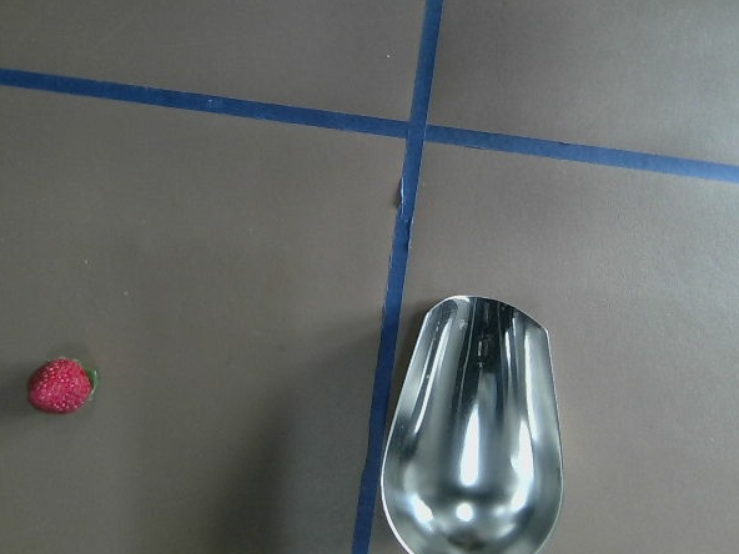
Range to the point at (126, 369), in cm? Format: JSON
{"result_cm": 34.2}
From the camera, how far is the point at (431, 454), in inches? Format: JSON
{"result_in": 13.1}
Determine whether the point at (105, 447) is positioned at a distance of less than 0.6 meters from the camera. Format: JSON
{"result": true}
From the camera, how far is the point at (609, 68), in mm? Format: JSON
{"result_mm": 340}
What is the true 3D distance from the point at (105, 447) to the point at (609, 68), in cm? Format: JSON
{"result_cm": 37.5}
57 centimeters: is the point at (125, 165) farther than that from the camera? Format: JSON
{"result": false}
